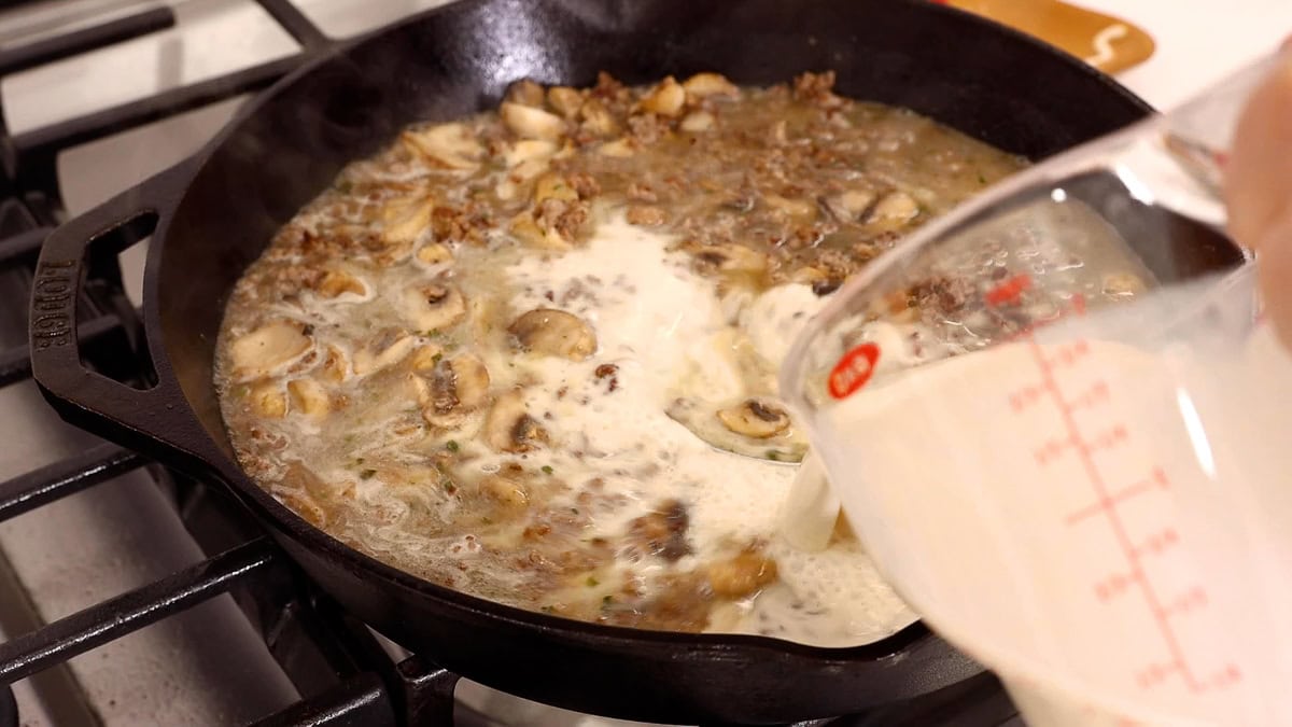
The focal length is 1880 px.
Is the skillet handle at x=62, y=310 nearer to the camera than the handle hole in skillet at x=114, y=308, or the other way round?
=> the skillet handle
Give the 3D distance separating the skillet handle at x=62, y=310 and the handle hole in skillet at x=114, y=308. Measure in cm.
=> approximately 8.8 cm
